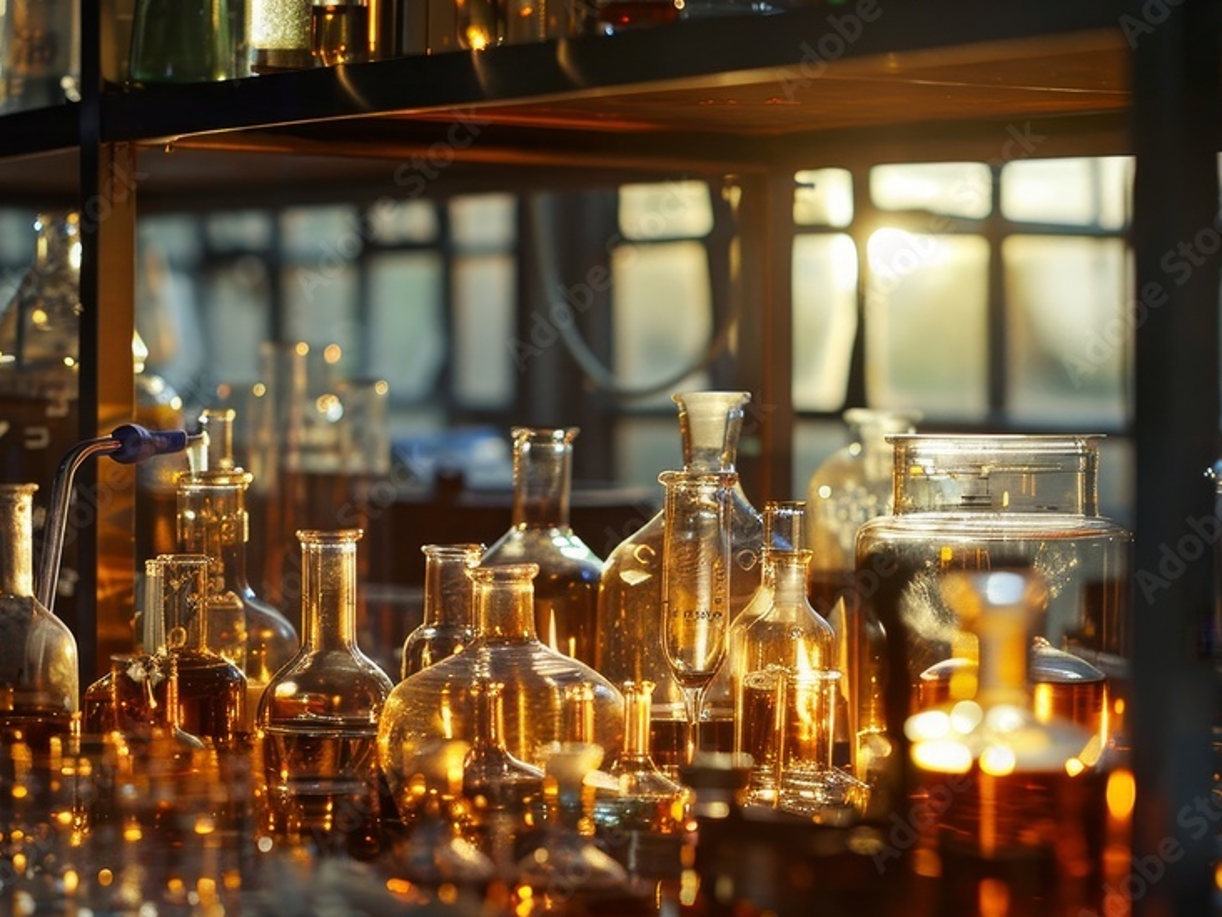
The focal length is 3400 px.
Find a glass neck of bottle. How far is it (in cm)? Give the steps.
Pixel: (328, 592)
Endpoints: (326, 647), (329, 533)
Apparent size = sqrt((329 - 326)^2 + (647 - 533)^2) = 114 px
Real size: about 7.1 cm
Distance from the camera = focal length * real size / apparent size = 3400 * 7.1 / 114 = 211.8 cm
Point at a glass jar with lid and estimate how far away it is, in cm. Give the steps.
Pixel: (989, 535)
Endpoints: (875, 802), (1075, 435)
Apparent size = sqrt((1075 - 875)^2 + (802 - 435)^2) = 418 px
Real size: about 26.0 cm
Distance from the camera = focal length * real size / apparent size = 3400 * 26.0 / 418 = 211.5 cm
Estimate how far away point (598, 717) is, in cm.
205.0
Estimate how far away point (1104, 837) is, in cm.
185.4
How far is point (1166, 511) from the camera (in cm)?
162.1
